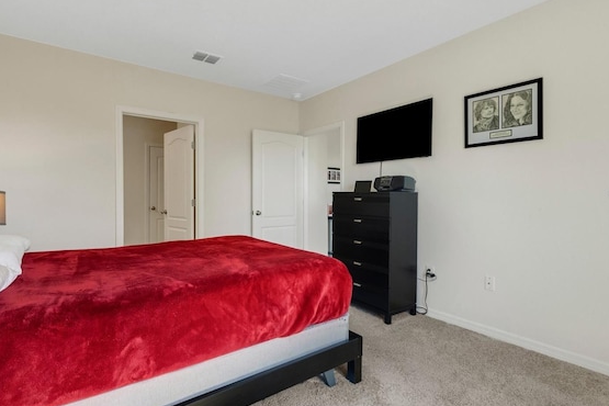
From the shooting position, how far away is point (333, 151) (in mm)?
5375

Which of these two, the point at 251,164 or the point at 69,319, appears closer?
the point at 69,319

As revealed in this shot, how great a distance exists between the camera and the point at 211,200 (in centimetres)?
383

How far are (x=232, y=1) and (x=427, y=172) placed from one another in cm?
220

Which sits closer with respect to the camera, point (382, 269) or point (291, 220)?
point (382, 269)

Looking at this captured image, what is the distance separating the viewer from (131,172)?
4.62m

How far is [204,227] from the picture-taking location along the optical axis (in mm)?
3762

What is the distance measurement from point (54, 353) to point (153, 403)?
426 millimetres

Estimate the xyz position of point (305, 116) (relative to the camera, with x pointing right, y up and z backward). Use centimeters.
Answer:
(1, 125, -451)

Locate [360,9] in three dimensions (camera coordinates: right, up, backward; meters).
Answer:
(0.41, 1.44, -2.29)

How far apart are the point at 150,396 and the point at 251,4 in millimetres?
2432

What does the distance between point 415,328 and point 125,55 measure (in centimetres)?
372

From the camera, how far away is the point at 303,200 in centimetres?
451

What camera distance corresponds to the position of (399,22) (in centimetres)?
248

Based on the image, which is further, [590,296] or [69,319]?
[590,296]

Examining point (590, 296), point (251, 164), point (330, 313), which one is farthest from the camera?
point (251, 164)

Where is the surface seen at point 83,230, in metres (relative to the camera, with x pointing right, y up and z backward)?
(-2.16, -0.27, -3.01)

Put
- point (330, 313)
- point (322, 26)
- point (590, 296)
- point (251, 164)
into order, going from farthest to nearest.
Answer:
1. point (251, 164)
2. point (322, 26)
3. point (590, 296)
4. point (330, 313)

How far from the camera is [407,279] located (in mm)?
2919

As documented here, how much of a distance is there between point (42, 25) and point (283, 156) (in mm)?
2738

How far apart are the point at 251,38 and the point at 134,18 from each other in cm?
93

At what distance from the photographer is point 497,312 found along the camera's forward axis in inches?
99.5

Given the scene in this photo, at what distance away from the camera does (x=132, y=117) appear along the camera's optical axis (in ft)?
14.9
